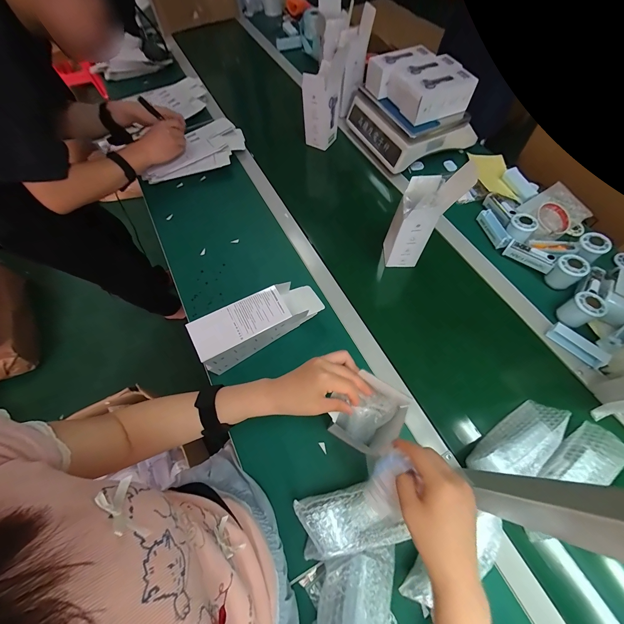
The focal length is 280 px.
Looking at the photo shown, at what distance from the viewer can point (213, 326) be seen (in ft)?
1.523

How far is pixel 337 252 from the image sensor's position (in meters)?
1.117

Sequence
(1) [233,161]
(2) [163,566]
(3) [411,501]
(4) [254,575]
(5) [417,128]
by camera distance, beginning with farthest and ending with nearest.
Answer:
1. (1) [233,161]
2. (5) [417,128]
3. (4) [254,575]
4. (3) [411,501]
5. (2) [163,566]

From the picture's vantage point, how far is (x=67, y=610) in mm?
126

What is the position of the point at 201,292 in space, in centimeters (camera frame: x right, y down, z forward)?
(-25.8, -4.5, 65.6)

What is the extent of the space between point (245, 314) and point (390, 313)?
46.6cm

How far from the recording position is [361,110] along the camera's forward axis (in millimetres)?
836

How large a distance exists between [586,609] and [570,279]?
0.559 m

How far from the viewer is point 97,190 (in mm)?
673

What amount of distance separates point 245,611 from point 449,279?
2.369 feet

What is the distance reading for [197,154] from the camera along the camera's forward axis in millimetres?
809

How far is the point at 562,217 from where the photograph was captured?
0.686 meters

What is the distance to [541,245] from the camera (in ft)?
2.092

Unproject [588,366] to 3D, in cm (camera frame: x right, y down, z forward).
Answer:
(54.1, 10.7, 54.9)

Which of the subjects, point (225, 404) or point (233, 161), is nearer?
point (225, 404)

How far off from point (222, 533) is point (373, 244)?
958 millimetres

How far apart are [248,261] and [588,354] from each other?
0.736m

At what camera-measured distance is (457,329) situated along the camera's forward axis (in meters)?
0.738

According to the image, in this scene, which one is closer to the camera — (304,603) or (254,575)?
(254,575)

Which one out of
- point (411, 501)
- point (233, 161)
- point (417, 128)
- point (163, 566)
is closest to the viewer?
point (163, 566)

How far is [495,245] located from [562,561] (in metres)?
0.594

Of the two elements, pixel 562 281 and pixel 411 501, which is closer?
pixel 411 501

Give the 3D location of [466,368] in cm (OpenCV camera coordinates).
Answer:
(41.6, 15.1, 75.4)
